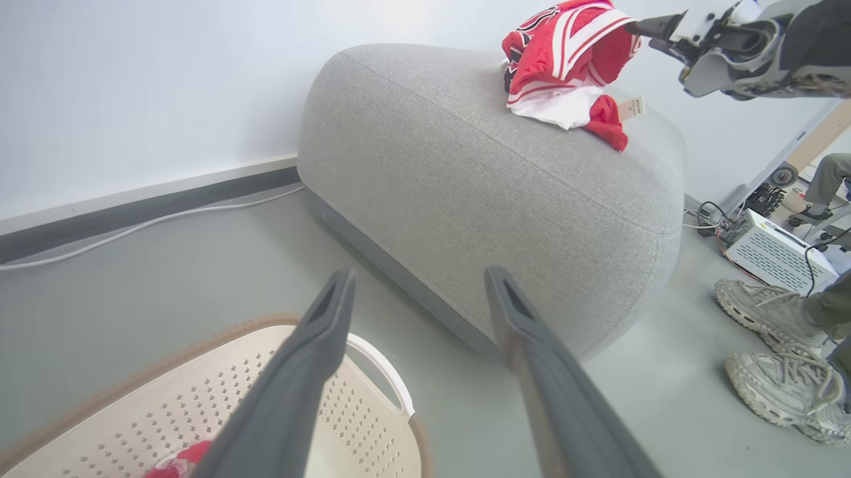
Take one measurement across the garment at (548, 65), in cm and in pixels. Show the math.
True span ≈ 12.9 cm
Edges: (509, 60), (617, 75)
Span in pixels = √((617 − 509)² + (75 − 60)²) = 109 px
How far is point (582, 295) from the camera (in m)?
0.339
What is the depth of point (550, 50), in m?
0.346
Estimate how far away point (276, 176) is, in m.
0.684
